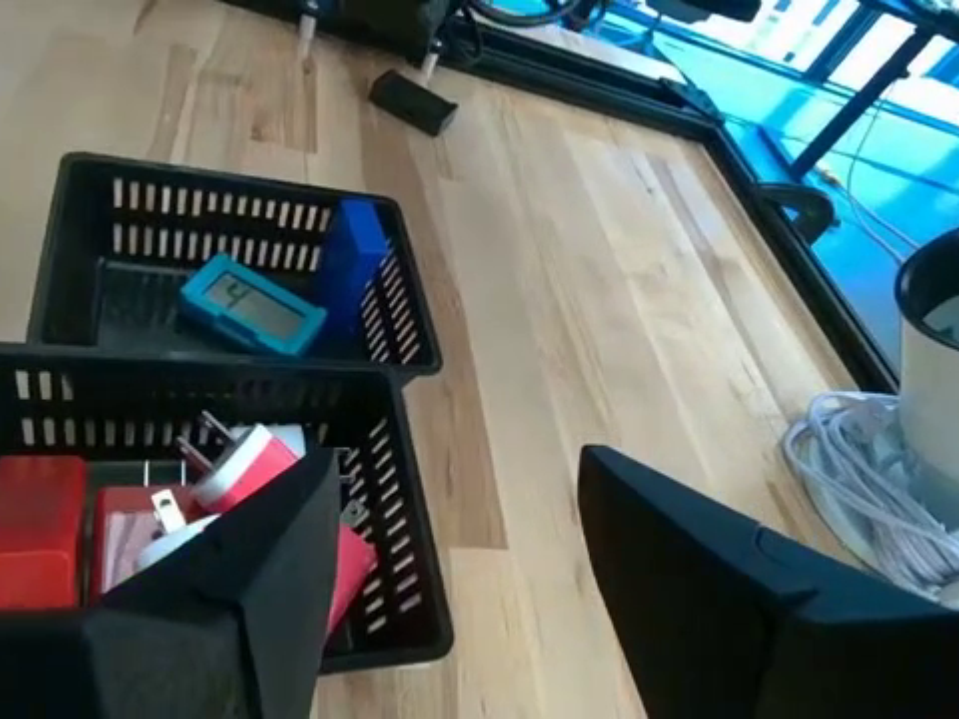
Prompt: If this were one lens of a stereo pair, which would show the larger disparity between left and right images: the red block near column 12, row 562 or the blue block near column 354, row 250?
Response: The red block

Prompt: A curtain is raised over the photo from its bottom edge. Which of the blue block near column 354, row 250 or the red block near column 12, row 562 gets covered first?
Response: The red block

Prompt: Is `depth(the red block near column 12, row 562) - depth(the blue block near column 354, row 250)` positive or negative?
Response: Negative

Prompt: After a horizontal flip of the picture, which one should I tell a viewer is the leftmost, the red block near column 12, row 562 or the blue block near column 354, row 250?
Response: The blue block

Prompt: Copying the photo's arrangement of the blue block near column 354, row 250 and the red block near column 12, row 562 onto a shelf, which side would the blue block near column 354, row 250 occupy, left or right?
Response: Right

